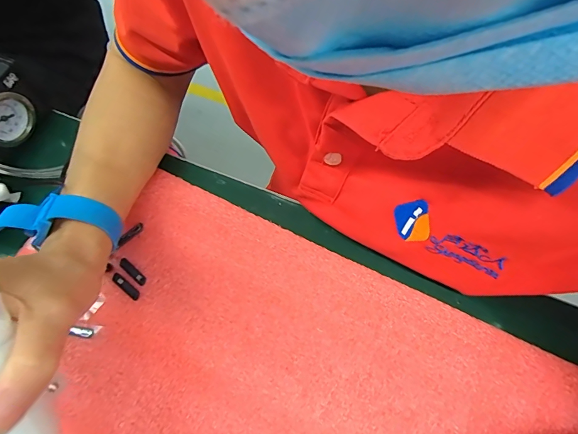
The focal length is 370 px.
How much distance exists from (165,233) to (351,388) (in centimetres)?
17.6

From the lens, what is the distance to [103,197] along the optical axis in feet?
0.819

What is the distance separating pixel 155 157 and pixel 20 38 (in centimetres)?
53.6

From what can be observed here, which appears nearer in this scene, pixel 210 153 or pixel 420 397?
pixel 420 397

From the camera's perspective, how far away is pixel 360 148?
0.758 ft

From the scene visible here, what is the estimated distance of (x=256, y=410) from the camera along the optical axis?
0.239 m

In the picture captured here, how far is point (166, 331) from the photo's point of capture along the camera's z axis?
0.264 m

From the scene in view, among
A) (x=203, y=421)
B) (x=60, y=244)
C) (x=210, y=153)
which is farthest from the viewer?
(x=210, y=153)

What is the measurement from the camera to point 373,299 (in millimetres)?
264

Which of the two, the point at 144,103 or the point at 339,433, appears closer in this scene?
the point at 339,433

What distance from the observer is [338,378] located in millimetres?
244

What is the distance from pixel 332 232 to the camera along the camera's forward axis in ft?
0.972

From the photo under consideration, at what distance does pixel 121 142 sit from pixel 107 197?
0.051 metres

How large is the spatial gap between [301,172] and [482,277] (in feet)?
0.455

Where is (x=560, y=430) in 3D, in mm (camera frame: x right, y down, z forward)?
(170, 134, 226)

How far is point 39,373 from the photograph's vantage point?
0.506ft

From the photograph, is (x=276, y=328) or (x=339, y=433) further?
(x=276, y=328)

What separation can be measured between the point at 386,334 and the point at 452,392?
0.053m

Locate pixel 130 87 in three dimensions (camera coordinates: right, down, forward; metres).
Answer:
(-0.125, -0.103, 0.299)

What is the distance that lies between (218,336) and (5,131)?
256 millimetres

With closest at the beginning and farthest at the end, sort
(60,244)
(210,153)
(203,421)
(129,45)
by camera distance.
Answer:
(60,244)
(203,421)
(129,45)
(210,153)

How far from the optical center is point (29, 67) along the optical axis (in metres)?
0.676

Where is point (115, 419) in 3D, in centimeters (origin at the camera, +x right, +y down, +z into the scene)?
(-11.0, 12.9, 24.1)
